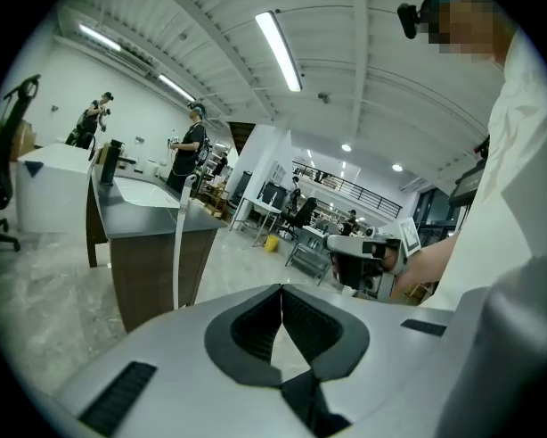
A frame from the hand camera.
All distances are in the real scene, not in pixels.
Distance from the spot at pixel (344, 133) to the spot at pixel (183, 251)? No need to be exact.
3.0 metres
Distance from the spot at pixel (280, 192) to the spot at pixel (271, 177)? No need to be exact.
1.5 metres
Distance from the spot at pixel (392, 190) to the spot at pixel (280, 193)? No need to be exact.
6.8 metres
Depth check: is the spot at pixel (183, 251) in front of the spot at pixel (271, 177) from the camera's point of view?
Yes
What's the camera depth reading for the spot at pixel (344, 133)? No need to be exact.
2.2 metres
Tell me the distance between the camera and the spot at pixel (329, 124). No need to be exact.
2.3 metres
